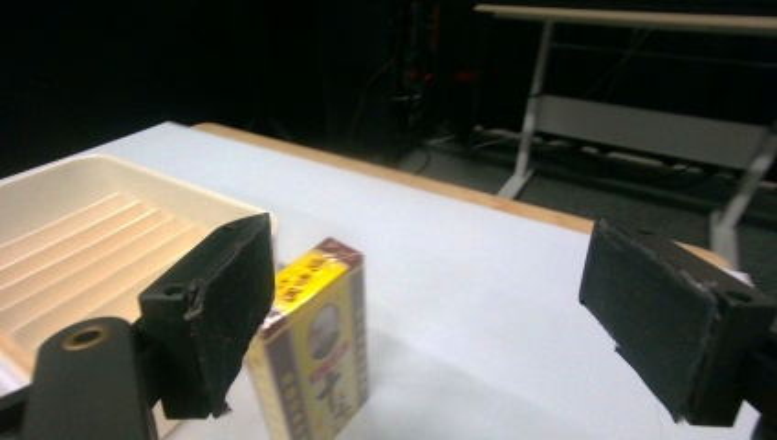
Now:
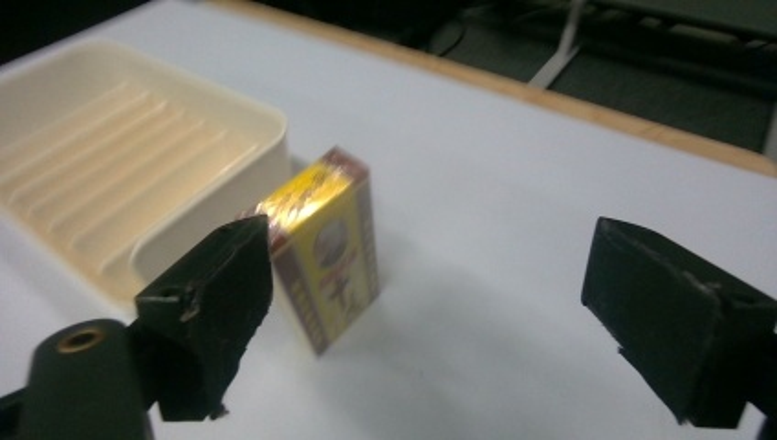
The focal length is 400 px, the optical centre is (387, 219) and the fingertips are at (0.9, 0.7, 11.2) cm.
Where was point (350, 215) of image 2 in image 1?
[344, 302]
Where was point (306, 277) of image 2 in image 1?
[298, 370]
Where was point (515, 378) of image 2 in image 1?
out of view
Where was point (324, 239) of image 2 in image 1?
[318, 326]
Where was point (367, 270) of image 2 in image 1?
[357, 367]
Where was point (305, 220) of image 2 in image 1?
[301, 305]
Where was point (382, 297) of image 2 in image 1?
[370, 402]
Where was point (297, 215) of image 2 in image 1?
[293, 300]
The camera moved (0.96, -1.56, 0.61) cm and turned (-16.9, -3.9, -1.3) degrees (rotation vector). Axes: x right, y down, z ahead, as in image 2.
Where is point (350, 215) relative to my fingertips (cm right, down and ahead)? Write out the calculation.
Match in image 1: (344, 302)
Lens distortion: small
With the camera's turn undone = (344, 302) rotated by (16.9, 3.9, 1.3) degrees = (372, 182)
Disparity in y = 182 - 215 = -33 px
Pixels from centre = 182 - 219 = -37 px
Depth = (focal length · move down - pixels from centre · move ahead) / disparity = (400 · (-1.56) - (-37) · 0.61) / (-33) = (-624 - (-22.57)) / (-33) = -601.43 / (-33) = 18.2 cm
Right of the camera = (x - centre x) · depth / focal length = (350 - 387) · 18.2 / 400 = -1.7 cm
Down from the camera = (y - centre y) · depth / focal length = (215 - 219) · 18.2 / 400 = -0.2 cm
Offset = (right, down, depth) - fingertips = (-1.7, -0.2, 18.2) - (0.9, 0.7, 11.2) = (-2.6, -0.9, 7.0) cm
If I closed now, would that point be between the fingertips? no
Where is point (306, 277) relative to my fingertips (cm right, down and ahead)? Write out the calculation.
Match in image 1: (298, 370)
Lens distortion: small
With the camera's turn undone = (298, 370) rotated by (16.9, 3.9, 1.3) degrees = (329, 243)
Disparity in y = 243 - 277 = -34 px
Pixels from centre = 243 - 219 = 24 px
Depth = (focal length · move down - pixels from centre · move ahead) / disparity = (400 · (-1.56) - 24 · 0.61) / (-34) = (-624 - 14.64) / (-34) = -638.64 / (-34) = 18.8 cm
Right of the camera = (x - centre x) · depth / focal length = (306 - 387) · 18.8 / 400 = -3.8 cm
Down from the camera = (y - centre y) · depth / focal length = (277 - 219) · 18.8 / 400 = 2.7 cm
Offset = (right, down, depth) - fingertips = (-3.8, 2.7, 18.8) - (0.9, 0.7, 11.2) = (-4.7, 2.0, 7.6) cm
If I closed now, would that point be between the fingertips? no
